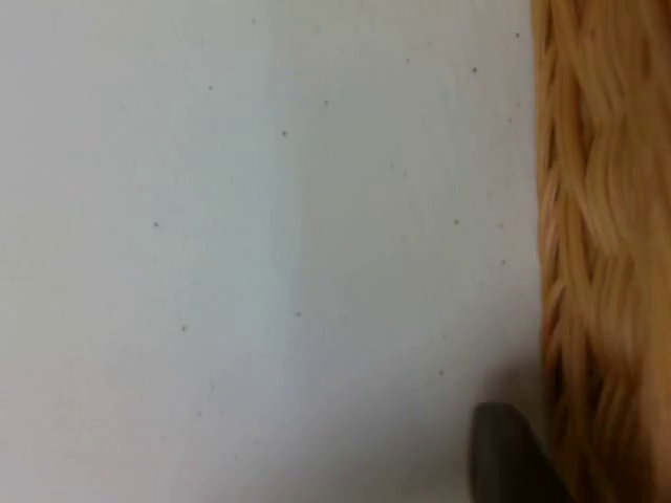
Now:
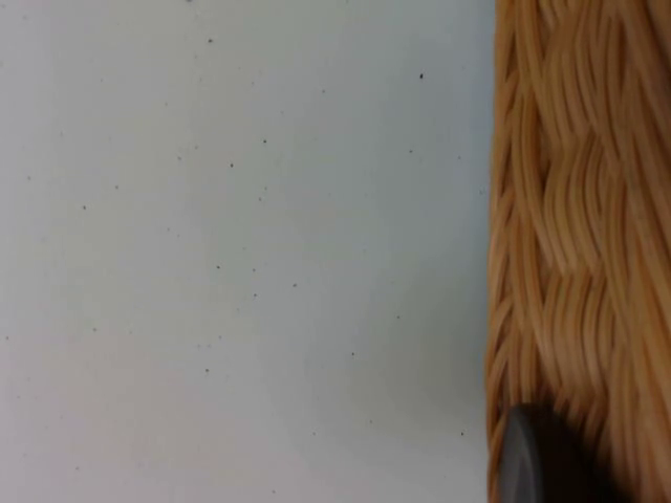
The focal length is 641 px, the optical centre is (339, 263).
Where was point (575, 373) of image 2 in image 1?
moved
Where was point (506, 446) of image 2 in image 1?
on the gripper
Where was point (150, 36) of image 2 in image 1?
out of view
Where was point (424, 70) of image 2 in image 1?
out of view
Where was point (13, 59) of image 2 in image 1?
out of view
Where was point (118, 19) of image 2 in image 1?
out of view
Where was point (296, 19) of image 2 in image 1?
out of view
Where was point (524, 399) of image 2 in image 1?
on the gripper
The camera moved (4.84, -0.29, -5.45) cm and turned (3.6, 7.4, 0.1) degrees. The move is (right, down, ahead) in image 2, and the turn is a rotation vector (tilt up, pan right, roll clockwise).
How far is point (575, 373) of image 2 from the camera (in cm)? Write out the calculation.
Match in image 1: it moved, so can't triangulate
Depth ≈ 11.0 cm
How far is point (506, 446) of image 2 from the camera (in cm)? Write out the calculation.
Match in image 1: it moves with the camera, so can't triangulate
Depth ≈ 11.9 cm
